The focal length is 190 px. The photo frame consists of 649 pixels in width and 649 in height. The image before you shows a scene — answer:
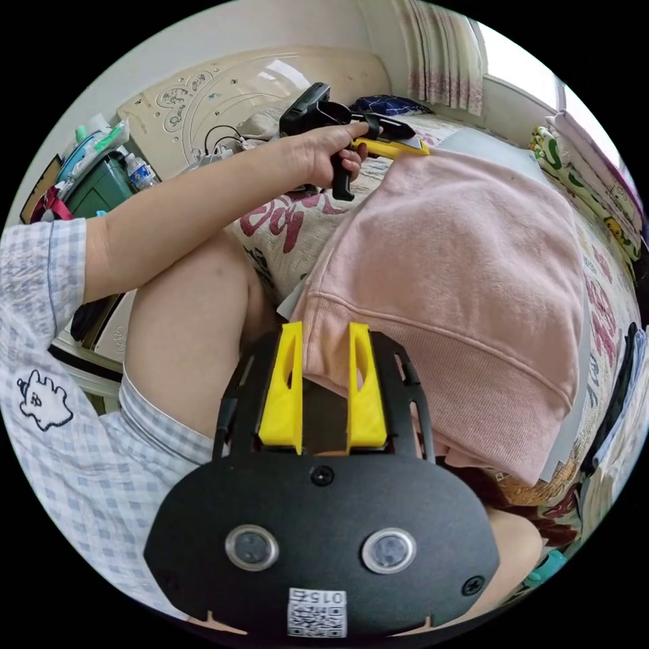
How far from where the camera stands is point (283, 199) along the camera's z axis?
0.38 m

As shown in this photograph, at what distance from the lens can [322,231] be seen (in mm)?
263

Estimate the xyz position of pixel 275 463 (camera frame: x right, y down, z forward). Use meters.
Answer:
(-0.015, 0.039, 0.048)

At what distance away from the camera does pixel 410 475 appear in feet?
0.14

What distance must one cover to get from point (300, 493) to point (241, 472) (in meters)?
0.02

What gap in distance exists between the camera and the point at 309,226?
280 mm

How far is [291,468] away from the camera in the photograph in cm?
4.7

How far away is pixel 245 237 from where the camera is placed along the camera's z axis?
37.9cm

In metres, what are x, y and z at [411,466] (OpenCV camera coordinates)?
(0.026, 0.040, 0.045)

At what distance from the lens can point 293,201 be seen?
0.37 meters

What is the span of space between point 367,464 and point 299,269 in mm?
258

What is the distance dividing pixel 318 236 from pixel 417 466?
0.28 metres

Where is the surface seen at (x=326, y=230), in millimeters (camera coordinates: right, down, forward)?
(2, -145, 257)

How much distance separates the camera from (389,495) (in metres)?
0.04

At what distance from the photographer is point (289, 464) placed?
48mm
